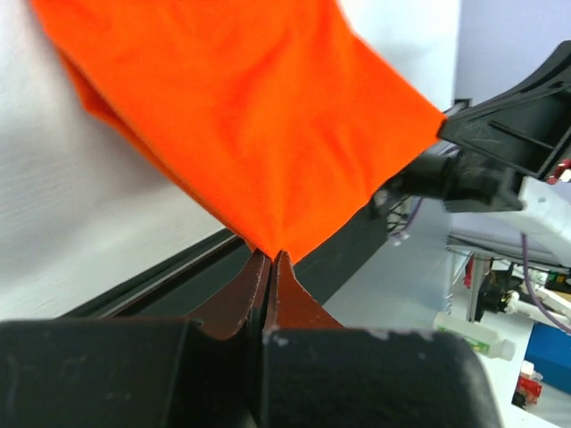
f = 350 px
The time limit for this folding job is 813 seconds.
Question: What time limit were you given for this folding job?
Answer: 813 seconds

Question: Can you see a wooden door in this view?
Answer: No, there isn't one.

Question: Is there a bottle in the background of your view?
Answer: Yes, there is.

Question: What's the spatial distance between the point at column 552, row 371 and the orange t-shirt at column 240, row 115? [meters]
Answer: 3.11 m.

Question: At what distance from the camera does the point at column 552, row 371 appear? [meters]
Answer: 2.41 m.

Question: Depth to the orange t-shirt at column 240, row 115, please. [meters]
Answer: 0.21 m.

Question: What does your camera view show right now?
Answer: Bright orange fabric is stretched between two dark grippers over a pale surface, with a cluttered area in the background.

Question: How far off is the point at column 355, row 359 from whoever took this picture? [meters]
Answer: 0.03 m.

